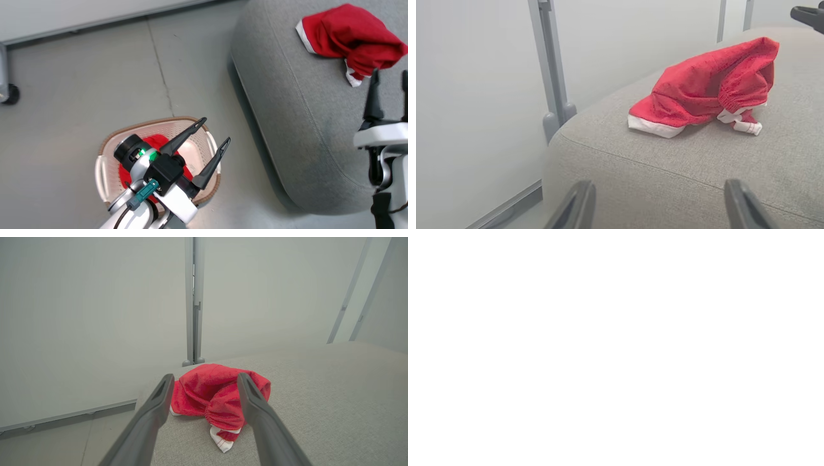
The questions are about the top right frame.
What depth does the camera see the seat at pixel (658, 188) at?
0.406 m

Which is farther away in this picture, point (724, 90) or point (685, 13)?
point (685, 13)

Point (667, 150) or point (573, 82): which one is nearer the camera?
point (667, 150)

Q: distance between the seat at pixel (658, 188) and point (573, 82)?
0.568 m

From this vantage point, how far off is point (596, 111)?
0.557 m

Which is farther out, point (606, 62) or point (479, 47)?
point (606, 62)

